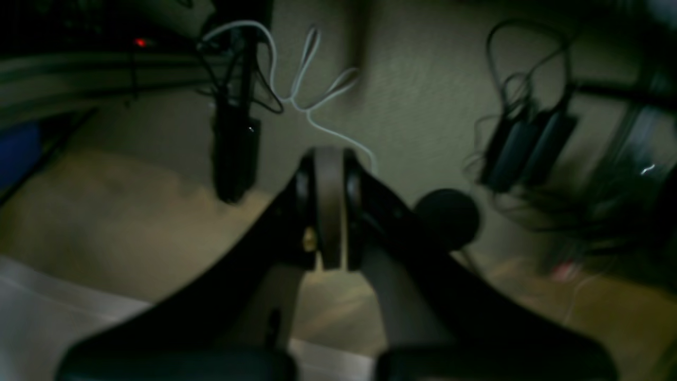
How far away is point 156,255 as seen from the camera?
3.356 feet

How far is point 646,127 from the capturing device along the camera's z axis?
0.663 m

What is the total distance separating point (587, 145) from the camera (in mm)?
720

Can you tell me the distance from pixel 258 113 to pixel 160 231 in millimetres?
562

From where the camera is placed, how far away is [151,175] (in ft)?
2.944

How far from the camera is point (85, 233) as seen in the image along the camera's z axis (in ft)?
3.332

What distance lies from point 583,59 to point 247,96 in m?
0.809

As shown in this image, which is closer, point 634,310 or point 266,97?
point 266,97

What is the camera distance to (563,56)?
0.677m

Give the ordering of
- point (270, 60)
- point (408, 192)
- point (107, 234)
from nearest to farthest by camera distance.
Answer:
point (270, 60) < point (408, 192) < point (107, 234)

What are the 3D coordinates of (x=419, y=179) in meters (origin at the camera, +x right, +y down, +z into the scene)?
(0.228, -0.033, 0.828)

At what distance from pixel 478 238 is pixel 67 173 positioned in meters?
1.302

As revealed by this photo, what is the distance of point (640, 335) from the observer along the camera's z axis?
3.059 ft

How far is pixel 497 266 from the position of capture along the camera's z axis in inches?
34.73

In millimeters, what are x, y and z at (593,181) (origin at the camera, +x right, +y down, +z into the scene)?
(667, -25, 755)

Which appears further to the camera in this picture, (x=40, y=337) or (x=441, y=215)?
(x=40, y=337)

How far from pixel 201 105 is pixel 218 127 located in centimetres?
7.9

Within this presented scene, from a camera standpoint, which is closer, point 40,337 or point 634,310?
point 634,310

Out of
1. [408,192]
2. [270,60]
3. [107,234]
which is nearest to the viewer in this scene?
[270,60]

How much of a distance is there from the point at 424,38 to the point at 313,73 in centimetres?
27.6

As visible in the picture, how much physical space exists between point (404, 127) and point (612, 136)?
0.508 m

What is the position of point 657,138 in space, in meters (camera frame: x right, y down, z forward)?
(0.740, -0.122, 0.661)

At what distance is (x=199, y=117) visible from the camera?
804 millimetres
